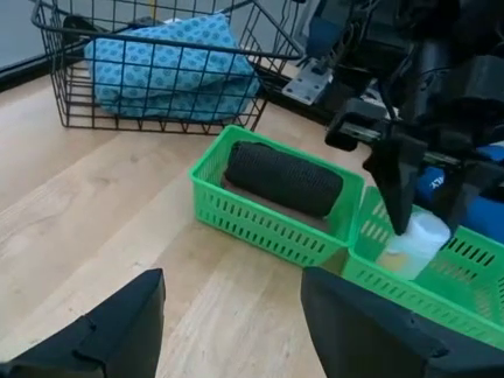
Prompt: If the arm was aimed at the stubby black fabric roll but stopped at the small white bottle at x=412, y=249, on which side of its target did it miss, left or right?
Response: right

Prompt: If the camera swivels sideways, in which direction, left or right, does the small white bottle at x=412, y=249 get centred before it is lost?
Response: right

Prompt: Going to the stubby black fabric roll and then back again, does the gripper move leftward first, in the camera's view?
Response: no

Prompt: Which is nearer to bumping into the top border of the picture: the stubby black fabric roll or the small white bottle at x=412, y=249?
Response: the stubby black fabric roll

Prompt: In image coordinates where y increases downward, which object has the bigger y value: the stubby black fabric roll or the small white bottle at x=412, y=249?
Response: the small white bottle

